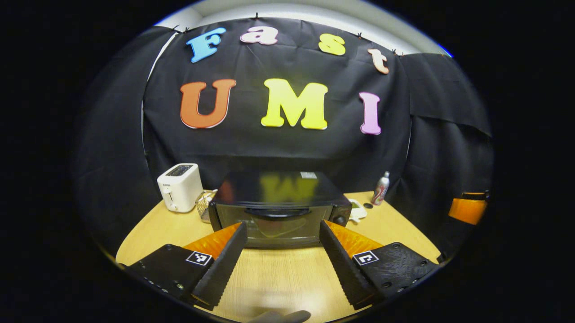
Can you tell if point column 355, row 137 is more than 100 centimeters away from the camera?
No

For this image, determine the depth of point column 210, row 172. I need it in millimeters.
Roughly 639 millimeters

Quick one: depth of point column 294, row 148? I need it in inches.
Roughly 26.6 inches

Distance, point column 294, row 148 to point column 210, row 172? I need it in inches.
Roughly 17.0 inches

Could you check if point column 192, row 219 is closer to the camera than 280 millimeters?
No

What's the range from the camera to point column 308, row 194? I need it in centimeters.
Roughly 32.9 centimeters

